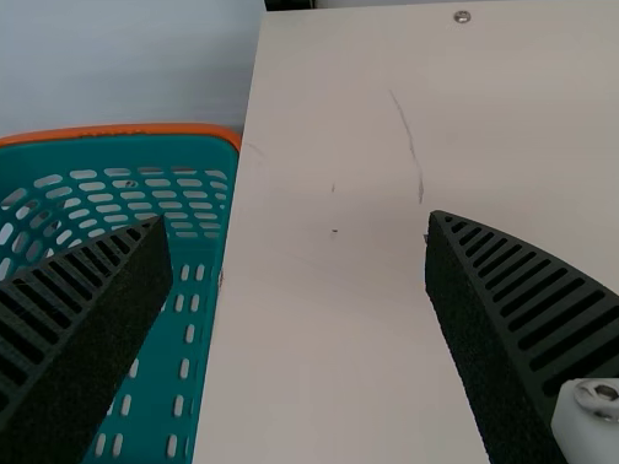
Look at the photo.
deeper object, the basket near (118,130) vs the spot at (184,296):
the spot at (184,296)
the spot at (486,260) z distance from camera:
0.10 m
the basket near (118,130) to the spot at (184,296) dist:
0.20 m
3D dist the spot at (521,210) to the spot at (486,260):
0.22 m
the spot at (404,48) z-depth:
0.37 m
